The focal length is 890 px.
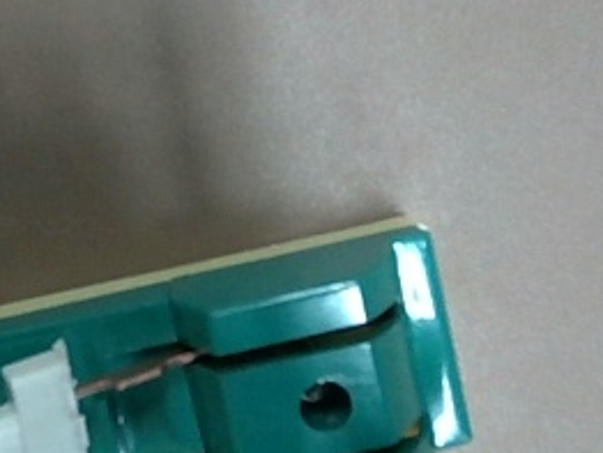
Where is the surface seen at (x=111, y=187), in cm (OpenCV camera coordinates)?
(-4.2, -0.9, 19.2)

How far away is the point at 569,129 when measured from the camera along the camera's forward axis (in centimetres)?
20.3

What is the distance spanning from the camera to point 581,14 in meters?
0.200

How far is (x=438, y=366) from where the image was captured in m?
0.178

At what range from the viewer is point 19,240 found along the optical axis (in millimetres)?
191

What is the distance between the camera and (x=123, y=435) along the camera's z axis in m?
0.165

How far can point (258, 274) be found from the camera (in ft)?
0.559

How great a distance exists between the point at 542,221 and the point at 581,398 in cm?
4.1

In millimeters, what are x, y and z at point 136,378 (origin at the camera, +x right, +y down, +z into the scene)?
(-28, 26, 150)

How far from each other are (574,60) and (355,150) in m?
0.052

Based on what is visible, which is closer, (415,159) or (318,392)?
(318,392)

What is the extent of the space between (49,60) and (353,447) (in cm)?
10.2

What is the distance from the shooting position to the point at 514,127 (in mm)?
201

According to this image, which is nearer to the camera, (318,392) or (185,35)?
(318,392)

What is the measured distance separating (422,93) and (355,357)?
0.069 m

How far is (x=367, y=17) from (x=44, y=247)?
0.087m

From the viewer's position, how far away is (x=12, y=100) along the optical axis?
187 mm

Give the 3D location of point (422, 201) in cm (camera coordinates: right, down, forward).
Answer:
(2.6, -0.6, 20.0)

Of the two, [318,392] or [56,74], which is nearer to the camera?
[318,392]

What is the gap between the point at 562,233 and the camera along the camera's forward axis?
20.5cm
